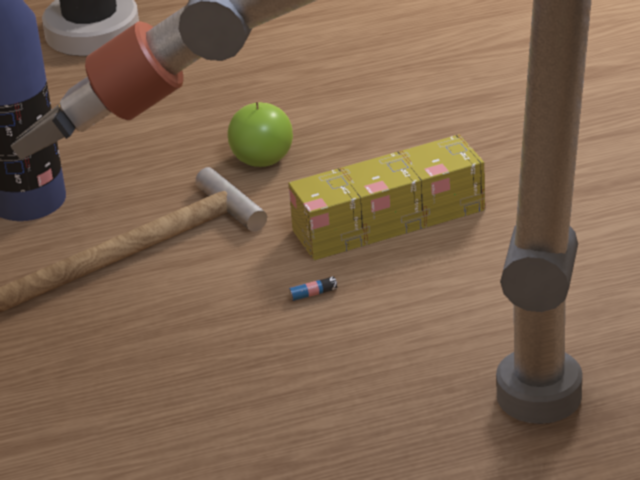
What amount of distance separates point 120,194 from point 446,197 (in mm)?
383

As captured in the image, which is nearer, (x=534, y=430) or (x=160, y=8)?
(x=534, y=430)

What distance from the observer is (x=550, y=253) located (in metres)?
1.739

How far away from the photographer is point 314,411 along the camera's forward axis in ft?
6.165

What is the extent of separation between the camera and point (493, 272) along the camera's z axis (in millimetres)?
2042

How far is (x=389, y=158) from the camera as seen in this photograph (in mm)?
2113

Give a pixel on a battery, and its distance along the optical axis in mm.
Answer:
(313, 288), 2020 mm

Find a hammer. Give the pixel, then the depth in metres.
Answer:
(140,238), 2.098 metres

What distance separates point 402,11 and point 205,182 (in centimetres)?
47.0

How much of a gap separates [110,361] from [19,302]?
0.143m

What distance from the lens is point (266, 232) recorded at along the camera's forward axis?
6.980 ft

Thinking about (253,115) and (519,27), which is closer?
(253,115)

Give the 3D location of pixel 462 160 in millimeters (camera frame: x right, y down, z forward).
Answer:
(156, -87, 2100)

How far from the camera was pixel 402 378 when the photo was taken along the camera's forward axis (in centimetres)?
191.1

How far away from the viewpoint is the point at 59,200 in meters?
2.189

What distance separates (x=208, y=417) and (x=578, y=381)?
14.26 inches

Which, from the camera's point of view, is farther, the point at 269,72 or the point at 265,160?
the point at 269,72

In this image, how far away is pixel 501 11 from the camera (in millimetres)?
2492

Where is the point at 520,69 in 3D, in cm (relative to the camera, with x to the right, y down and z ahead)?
(24.8, -21.1, 237.2)
